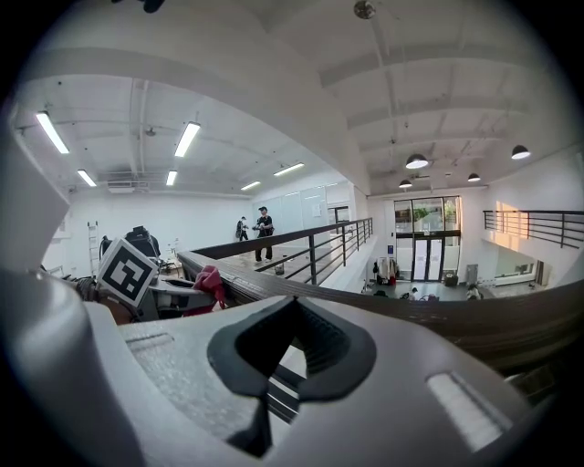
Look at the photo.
Where along the depth axis is the spot at pixel [350, 275], counting from the camera (metres)? Reply in plain English.
The distance from the camera to the spot at pixel [350, 275] is 2.22m.
How much is the distance from the spot at pixel [391, 167] to the spot at pixel [350, 275] (metres)? Reply in plain English.
Measured in 3D, the distance from the spot at pixel [391, 167] to the spot at pixel [350, 275] is 5.73m.
Which is closer to the camera if you compare the spot at pixel [349, 284] and the spot at pixel [412, 286]? Reply in plain English.
Of the two, the spot at pixel [349, 284] and the spot at pixel [412, 286], the one nearest the camera is the spot at pixel [349, 284].
Depth estimate for the spot at pixel [282, 108], please. I need it in metres. Reply in plain English.
The depth of the spot at pixel [282, 108] is 1.17m.
depth from camera for the spot at pixel [393, 165]
I need it in metres. Reply in plain English.
In this image, the depth of the spot at pixel [393, 165] is roughly 5.05m.
In this image, which is closer: the spot at pixel [391, 167] or the spot at pixel [328, 124]? Reply in plain English.
Comparing the spot at pixel [391, 167] and the spot at pixel [328, 124], the smaller distance from the camera belongs to the spot at pixel [328, 124].
